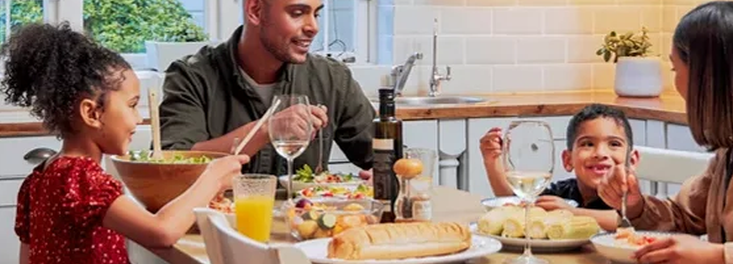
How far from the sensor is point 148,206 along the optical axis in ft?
9.23

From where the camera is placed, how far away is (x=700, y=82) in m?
2.39

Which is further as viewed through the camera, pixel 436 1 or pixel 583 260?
pixel 436 1

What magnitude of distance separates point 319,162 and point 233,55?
1.32 feet

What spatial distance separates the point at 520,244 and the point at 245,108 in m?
1.25

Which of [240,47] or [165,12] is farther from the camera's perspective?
[165,12]

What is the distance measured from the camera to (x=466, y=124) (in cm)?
481

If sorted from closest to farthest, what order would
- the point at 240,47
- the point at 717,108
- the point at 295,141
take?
1. the point at 717,108
2. the point at 295,141
3. the point at 240,47

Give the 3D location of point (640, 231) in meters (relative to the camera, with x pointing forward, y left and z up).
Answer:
(2.62, -0.46, -0.17)

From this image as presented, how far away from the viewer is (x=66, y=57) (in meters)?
2.70

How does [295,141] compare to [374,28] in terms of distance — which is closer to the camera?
[295,141]

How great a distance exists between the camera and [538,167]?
2.32m

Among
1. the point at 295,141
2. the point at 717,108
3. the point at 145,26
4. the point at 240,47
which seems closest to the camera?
the point at 717,108

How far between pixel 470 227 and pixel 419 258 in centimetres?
36

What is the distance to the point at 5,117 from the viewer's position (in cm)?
449

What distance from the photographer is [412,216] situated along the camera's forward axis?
8.69 feet

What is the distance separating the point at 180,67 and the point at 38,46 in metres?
0.87

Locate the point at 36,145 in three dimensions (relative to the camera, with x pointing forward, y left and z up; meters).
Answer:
(4.26, 0.91, -0.04)

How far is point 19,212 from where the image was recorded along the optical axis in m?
2.75

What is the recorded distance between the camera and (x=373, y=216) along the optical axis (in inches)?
103

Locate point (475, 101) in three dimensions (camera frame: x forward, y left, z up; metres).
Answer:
(5.18, -0.36, 0.10)

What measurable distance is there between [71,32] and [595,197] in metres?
1.03

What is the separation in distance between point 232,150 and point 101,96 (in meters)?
0.54
